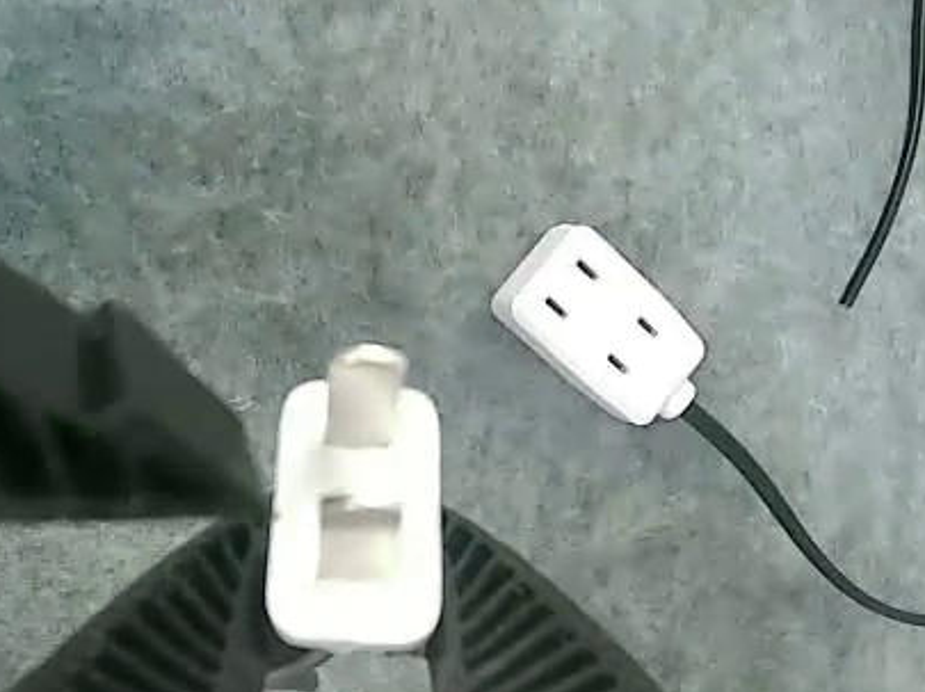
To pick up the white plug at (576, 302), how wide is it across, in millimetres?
~32 millimetres.
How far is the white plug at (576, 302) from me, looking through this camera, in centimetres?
~25.3 centimetres.
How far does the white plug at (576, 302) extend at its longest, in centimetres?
~5.9 centimetres.
